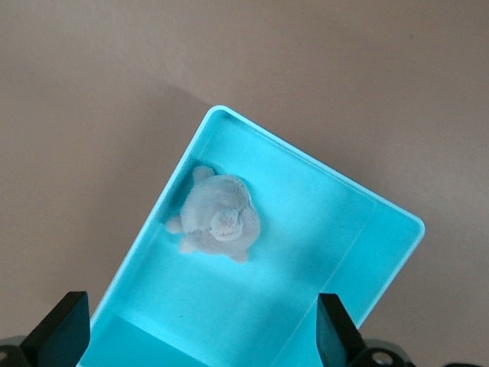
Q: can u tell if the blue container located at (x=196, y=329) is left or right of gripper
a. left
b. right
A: a.
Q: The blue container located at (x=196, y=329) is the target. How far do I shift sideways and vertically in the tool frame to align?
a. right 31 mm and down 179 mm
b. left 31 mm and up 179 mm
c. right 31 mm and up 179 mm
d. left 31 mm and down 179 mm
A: d.
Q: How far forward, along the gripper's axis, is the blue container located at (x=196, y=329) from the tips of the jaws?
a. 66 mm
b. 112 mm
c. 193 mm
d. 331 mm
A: d.
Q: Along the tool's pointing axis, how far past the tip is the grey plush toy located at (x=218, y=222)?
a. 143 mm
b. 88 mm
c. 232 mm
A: c.
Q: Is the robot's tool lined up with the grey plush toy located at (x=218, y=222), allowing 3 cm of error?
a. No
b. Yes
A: b.
